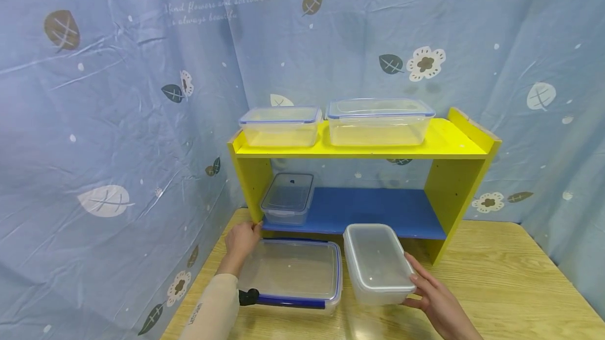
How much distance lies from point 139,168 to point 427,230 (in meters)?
0.662

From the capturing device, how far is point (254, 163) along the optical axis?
1.984ft

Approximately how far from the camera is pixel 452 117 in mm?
544

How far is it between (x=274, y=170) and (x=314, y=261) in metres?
0.338

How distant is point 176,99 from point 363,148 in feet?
1.386

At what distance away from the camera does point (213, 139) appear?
2.347 feet

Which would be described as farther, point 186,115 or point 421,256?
point 421,256

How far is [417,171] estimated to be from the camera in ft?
2.306

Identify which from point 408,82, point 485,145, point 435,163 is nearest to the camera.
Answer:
point 485,145

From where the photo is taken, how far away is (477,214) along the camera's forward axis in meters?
0.761

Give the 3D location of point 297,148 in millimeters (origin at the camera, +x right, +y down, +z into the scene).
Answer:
(-11, -52, 488)

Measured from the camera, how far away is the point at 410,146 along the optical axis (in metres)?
0.444

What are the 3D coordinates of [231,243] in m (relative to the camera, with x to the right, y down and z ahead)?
(-0.173, 0.200, 0.560)

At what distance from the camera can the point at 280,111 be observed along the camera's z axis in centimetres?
62.9

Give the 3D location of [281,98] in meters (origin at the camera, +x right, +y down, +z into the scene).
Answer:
(-0.056, -0.212, 0.610)

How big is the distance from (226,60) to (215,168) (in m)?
0.349

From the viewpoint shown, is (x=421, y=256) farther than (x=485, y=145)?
Yes

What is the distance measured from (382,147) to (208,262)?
640 millimetres

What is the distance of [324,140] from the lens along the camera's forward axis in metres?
0.509

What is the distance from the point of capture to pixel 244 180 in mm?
545

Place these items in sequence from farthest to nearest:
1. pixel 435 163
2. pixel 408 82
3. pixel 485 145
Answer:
pixel 435 163
pixel 408 82
pixel 485 145

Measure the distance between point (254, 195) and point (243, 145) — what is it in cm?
15.9

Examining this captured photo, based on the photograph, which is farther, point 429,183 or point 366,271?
point 429,183
